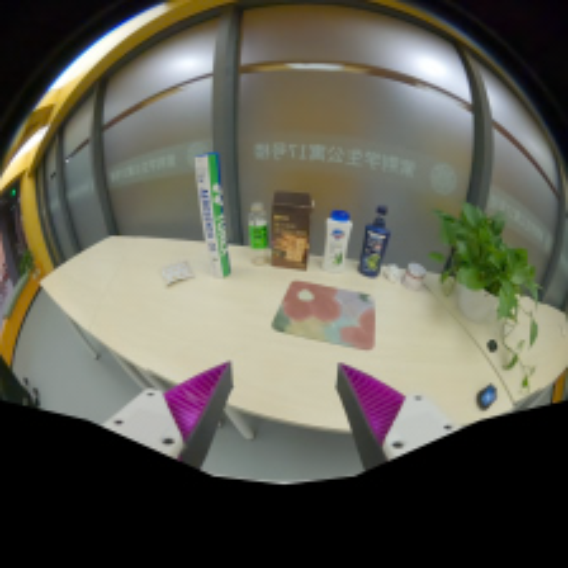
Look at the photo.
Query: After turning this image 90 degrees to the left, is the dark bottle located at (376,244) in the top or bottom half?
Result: top
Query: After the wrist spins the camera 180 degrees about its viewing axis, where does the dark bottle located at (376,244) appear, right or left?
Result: left
